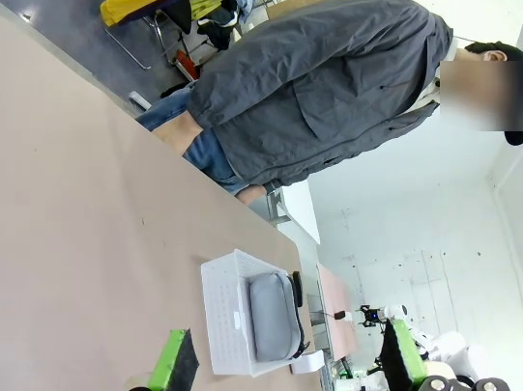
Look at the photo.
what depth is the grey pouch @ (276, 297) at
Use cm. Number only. 71.9
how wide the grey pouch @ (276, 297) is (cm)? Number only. 9.7
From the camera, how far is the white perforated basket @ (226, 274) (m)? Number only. 0.573
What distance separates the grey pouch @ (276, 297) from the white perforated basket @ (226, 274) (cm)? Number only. 18.0
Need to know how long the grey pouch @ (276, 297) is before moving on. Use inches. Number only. 7.3
